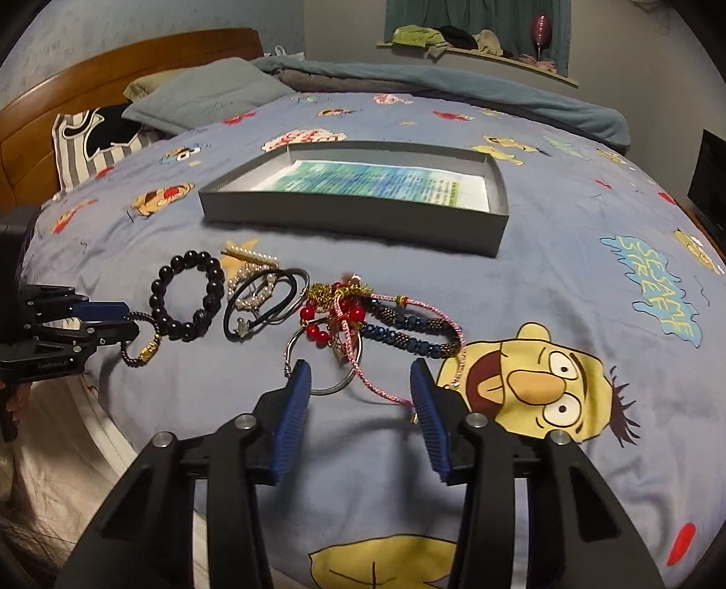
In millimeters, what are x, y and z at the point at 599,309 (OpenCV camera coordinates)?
(182, 10, 164)

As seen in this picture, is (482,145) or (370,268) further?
(482,145)

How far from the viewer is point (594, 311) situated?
15.8 cm

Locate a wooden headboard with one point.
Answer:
(106, 72)

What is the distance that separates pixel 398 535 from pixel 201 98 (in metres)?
1.174

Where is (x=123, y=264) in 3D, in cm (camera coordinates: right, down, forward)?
(-26.8, -3.5, 23.5)

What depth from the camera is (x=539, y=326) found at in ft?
0.505

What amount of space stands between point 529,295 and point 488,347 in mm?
49

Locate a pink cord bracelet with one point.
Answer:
(385, 346)

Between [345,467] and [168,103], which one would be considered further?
[168,103]

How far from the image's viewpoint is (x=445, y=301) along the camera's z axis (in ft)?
0.572

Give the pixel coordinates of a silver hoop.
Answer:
(322,360)

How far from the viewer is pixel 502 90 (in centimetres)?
84.9

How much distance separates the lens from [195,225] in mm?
269

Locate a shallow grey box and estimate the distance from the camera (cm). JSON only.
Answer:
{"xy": [361, 225], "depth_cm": 21.8}

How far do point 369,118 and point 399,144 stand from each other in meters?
0.382

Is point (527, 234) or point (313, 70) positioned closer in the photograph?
point (527, 234)

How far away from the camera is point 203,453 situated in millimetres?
64

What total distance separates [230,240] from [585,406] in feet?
0.998

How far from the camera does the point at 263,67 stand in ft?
3.482

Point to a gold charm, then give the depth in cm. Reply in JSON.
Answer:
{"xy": [145, 351], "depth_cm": 16.8}

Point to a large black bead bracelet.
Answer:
[188,291]

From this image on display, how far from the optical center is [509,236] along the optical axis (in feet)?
0.727
